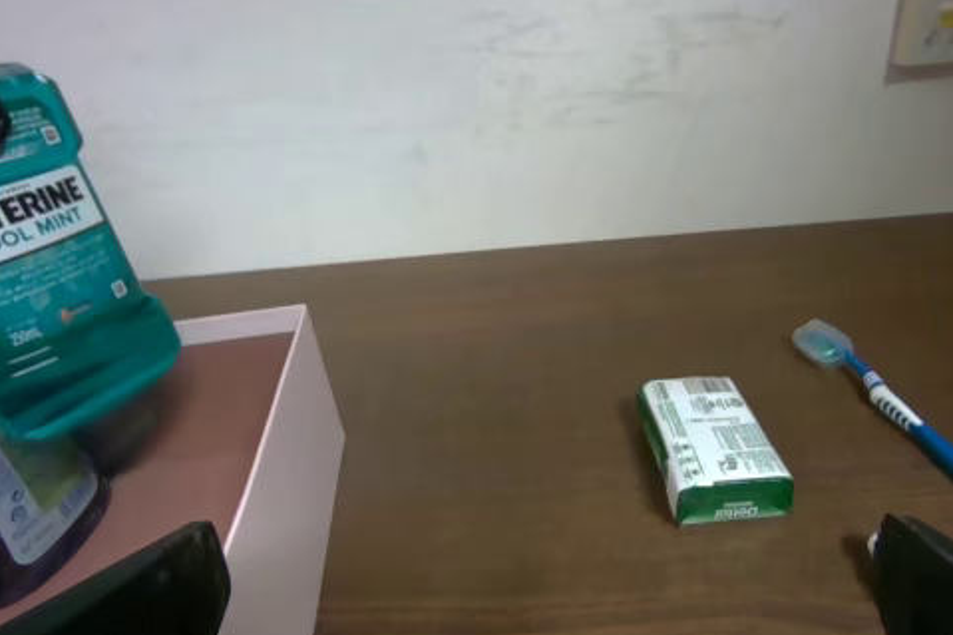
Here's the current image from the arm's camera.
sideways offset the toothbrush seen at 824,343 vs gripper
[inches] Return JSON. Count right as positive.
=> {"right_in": 7.4}
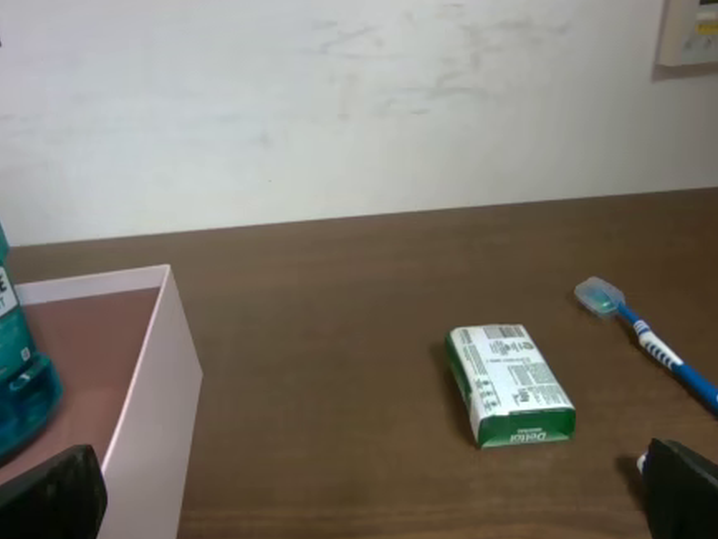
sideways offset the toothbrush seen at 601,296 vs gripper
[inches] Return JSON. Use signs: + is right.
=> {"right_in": 7.4}
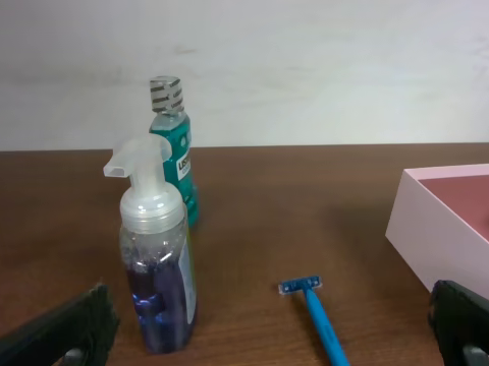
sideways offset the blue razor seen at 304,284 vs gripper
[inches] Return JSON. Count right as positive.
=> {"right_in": 1.0}
